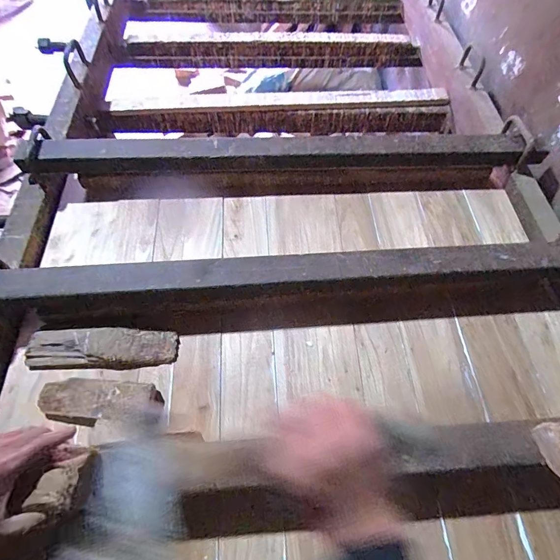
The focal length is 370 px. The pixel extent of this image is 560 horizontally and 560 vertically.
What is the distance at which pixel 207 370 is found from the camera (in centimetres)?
62.1

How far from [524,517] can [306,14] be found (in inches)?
70.07

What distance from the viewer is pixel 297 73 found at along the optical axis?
183.8 cm

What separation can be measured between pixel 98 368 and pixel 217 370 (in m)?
0.205

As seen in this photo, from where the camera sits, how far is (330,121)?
3.612ft

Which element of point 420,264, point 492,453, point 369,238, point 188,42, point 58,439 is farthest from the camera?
point 188,42

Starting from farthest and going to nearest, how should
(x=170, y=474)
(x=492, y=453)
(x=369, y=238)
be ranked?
(x=369, y=238) > (x=492, y=453) > (x=170, y=474)

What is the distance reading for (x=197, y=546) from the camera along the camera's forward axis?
0.496 meters

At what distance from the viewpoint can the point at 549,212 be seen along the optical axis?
78.1 centimetres

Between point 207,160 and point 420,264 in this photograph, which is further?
point 207,160

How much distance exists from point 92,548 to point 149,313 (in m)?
0.421

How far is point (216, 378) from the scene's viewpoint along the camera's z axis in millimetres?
614

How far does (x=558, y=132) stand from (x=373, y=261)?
2.033 feet

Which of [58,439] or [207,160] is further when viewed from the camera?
[207,160]

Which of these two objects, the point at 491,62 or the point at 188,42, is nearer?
the point at 491,62

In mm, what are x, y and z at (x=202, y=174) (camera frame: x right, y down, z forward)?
(-167, -230, 807)

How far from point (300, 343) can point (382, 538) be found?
0.380 metres

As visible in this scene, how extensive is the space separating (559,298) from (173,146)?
82.4cm

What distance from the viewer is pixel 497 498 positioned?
0.520m

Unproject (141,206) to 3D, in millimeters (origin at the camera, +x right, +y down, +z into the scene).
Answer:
(-307, -164, 824)

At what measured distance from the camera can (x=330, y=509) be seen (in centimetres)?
28.1

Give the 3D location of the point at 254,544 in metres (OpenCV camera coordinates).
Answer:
(-0.035, 0.368, 0.503)

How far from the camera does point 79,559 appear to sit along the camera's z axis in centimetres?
26.1
